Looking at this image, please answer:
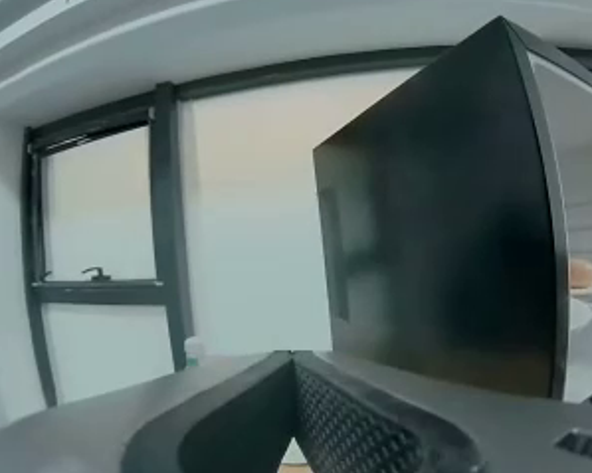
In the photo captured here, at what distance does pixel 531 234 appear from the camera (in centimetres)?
16.7

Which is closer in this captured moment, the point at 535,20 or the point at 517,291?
the point at 517,291

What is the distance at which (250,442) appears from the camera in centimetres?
8.6

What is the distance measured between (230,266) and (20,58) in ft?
4.426

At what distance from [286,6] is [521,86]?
3.126 ft

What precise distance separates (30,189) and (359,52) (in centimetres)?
175.4

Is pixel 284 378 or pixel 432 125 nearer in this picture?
pixel 284 378

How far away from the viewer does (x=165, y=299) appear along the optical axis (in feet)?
3.748

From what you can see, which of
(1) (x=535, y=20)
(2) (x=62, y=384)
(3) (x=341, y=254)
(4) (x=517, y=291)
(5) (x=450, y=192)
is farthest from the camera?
(2) (x=62, y=384)

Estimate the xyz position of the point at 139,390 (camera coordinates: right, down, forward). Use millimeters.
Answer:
(-47, 48, 81)

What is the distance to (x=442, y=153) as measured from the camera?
231mm

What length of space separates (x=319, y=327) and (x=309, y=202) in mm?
482

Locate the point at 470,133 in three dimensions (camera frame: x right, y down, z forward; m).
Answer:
(0.133, -0.076, 0.201)

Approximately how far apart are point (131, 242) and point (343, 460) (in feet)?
4.428

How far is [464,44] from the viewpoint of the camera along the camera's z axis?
0.186m

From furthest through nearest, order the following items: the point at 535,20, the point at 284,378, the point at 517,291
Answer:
the point at 535,20 → the point at 517,291 → the point at 284,378

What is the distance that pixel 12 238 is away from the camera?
3.853 feet

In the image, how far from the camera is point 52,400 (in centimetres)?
125.8

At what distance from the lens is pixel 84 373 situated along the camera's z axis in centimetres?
126.1

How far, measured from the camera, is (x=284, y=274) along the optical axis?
114.8 cm

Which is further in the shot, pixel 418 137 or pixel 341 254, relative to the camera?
pixel 341 254

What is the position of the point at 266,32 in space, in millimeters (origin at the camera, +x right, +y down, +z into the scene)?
(-100, -707, 898)

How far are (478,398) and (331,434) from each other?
4.7 cm
